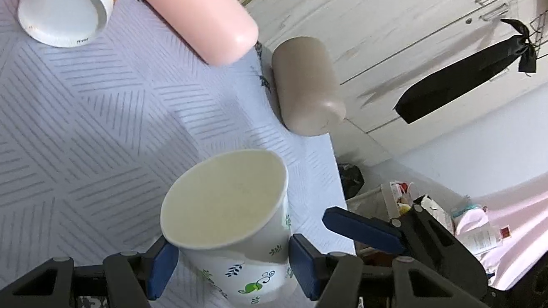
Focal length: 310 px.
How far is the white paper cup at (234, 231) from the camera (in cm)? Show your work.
Real span ≈ 5.6 cm
Opposite edges: (166, 238), (290, 227)
Span in the image = √((290 − 166)² + (238 − 227)²) = 124 px
Depth = focal length × real span ÷ span in the image = 310 × 5.6 ÷ 124 = 14.0 cm
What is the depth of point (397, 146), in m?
1.302
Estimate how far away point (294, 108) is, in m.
0.338
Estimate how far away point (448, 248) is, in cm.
16.6
